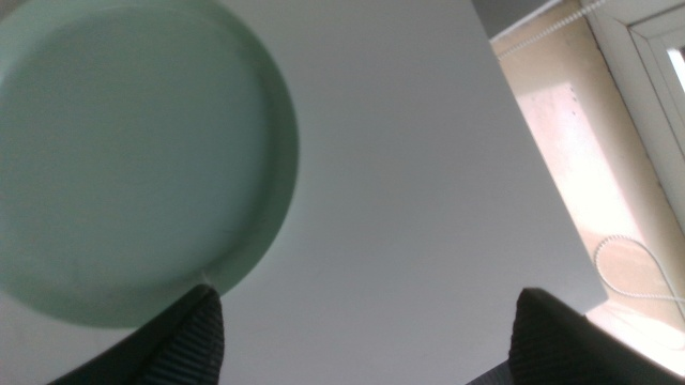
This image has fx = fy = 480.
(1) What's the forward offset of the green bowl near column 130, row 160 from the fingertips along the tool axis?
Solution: 6.9 inches
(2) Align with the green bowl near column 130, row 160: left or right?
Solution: Left
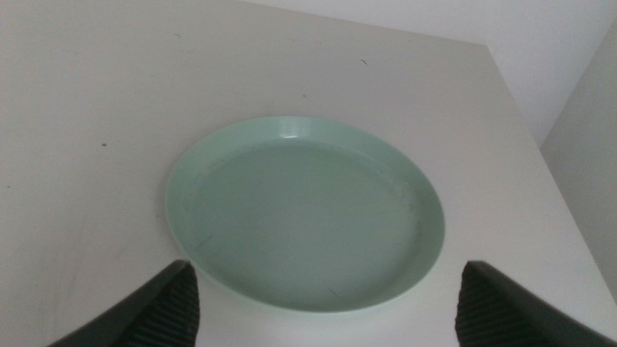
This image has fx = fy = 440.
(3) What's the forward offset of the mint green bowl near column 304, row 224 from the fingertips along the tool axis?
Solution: 6.8 inches
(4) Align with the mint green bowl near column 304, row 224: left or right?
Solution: Left
